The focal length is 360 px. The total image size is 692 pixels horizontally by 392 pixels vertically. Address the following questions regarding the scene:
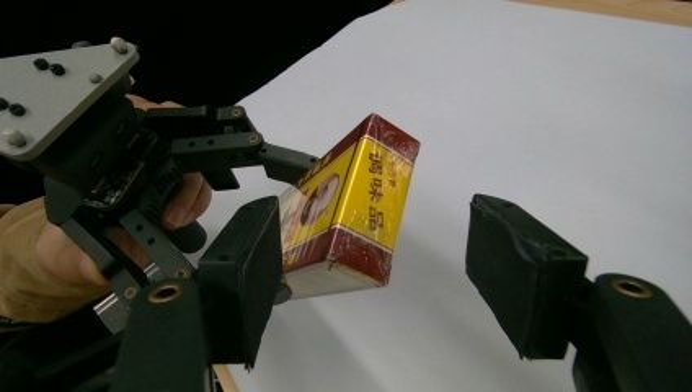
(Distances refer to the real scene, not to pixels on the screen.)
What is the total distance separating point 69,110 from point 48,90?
12mm

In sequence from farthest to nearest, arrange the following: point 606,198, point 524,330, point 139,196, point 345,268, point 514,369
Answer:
1. point 606,198
2. point 514,369
3. point 139,196
4. point 345,268
5. point 524,330

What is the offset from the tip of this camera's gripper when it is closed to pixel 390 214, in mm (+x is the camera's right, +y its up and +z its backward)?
(7, 0, -11)

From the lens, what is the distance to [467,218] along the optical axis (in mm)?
285

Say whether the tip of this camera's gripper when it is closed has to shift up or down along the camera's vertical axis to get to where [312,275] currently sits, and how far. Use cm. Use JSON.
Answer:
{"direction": "down", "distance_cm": 2.2}

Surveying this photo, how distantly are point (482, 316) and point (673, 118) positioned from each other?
0.752 ft

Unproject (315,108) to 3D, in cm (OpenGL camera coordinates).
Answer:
(-3.7, 10.8, -43.9)

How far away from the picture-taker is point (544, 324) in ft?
0.236

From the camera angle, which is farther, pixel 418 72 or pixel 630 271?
pixel 418 72

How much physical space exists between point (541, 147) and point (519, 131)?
2.7cm

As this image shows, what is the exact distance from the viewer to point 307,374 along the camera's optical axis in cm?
24.8

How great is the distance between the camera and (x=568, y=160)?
0.289 metres

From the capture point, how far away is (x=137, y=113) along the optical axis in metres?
0.193

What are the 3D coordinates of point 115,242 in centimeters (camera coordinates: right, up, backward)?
(-11.9, -2.4, -18.2)

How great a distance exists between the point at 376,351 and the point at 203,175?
16.5 cm

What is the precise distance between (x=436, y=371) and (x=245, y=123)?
0.632 feet

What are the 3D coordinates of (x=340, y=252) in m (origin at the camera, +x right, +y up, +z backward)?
(-0.002, -0.017, -0.110)

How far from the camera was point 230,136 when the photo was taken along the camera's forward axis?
19.3 cm

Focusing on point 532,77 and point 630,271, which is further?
point 532,77

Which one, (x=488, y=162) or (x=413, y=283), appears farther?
(x=488, y=162)

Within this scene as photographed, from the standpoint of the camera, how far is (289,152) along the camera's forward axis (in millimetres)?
190

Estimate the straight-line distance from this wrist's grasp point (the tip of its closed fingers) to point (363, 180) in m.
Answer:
0.017

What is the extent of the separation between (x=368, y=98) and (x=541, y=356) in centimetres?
37.6

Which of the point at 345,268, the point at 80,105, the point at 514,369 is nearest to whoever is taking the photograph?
the point at 345,268

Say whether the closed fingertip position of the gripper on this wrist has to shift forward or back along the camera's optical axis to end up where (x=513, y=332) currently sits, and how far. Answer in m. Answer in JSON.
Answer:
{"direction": "back", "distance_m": 0.033}

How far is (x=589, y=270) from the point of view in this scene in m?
0.234

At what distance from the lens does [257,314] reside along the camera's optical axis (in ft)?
0.252
